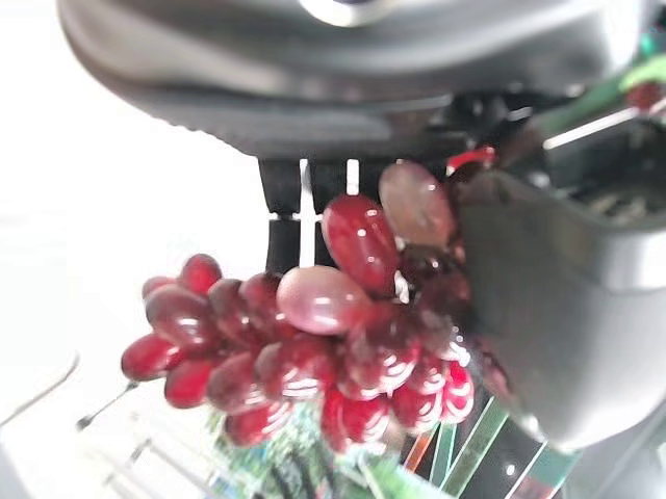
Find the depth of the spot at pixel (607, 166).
Maybe 1.9 inches.
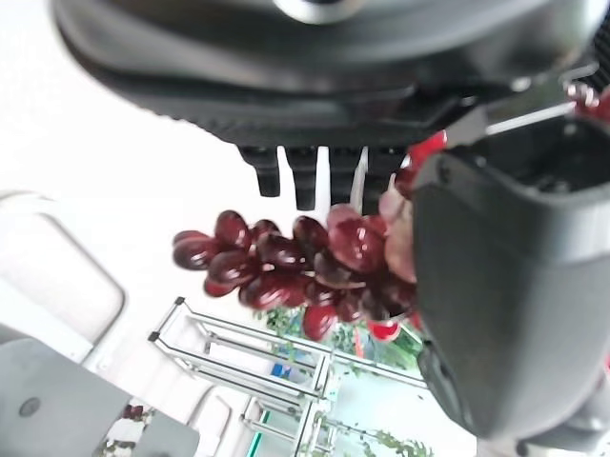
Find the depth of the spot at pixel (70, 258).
Maybe 30.4 inches.
